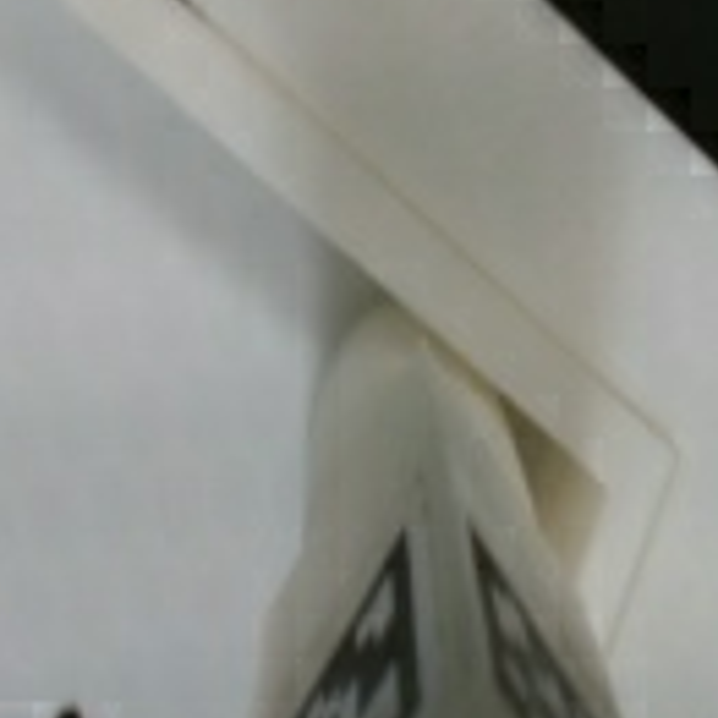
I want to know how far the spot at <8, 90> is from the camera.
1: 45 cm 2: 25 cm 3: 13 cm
3: 13 cm
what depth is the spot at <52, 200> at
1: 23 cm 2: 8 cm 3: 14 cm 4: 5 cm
3: 14 cm
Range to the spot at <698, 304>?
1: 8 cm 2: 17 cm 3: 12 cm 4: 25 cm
3: 12 cm
